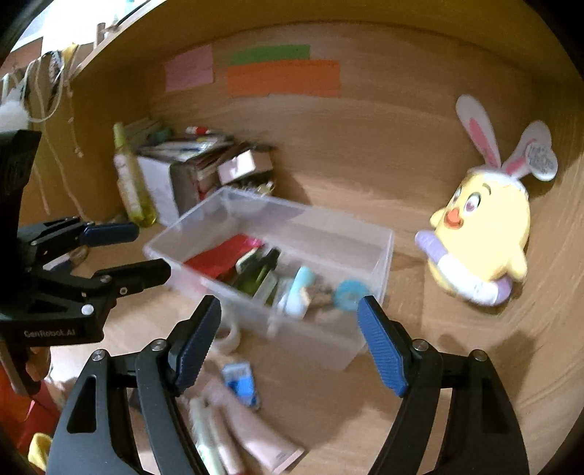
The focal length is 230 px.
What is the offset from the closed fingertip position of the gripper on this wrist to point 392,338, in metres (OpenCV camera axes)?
(0.040, 0.001, -0.053)

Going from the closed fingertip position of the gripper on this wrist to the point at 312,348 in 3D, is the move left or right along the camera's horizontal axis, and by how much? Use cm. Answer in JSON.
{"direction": "right", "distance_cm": 2.1}

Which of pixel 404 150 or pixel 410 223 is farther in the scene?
pixel 410 223

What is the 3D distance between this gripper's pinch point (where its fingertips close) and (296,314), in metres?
0.119

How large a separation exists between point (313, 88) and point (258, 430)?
1.427ft

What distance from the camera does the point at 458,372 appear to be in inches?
2.19

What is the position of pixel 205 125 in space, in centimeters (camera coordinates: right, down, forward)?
(-17.0, -24.5, 40.2)

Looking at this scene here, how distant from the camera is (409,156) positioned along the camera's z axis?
295 millimetres

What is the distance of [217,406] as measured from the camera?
16.0 cm

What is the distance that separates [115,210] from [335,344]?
55.3 cm

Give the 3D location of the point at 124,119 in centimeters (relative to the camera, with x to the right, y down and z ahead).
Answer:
(-38.4, -29.2, 36.9)

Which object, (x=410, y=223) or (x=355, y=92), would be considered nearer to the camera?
(x=355, y=92)

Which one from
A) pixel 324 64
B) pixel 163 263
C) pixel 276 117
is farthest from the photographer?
pixel 276 117

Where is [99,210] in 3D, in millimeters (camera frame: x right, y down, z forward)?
(-435, -77, 385)

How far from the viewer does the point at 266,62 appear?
0.932ft

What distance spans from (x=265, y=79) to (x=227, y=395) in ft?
1.430

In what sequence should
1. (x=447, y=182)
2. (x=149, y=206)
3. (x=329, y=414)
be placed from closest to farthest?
(x=329, y=414), (x=447, y=182), (x=149, y=206)

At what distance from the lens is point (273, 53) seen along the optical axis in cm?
27.0

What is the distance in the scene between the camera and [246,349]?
8.60 inches

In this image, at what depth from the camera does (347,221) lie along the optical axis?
0.272 meters

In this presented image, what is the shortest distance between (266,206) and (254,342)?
18.2 centimetres

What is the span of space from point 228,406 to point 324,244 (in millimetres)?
234

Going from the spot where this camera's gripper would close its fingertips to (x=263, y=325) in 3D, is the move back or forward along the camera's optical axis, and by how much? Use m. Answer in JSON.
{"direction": "forward", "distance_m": 0.068}

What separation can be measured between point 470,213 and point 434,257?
70 millimetres

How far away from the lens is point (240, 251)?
315 mm

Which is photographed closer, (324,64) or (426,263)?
(324,64)

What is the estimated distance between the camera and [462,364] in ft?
0.192
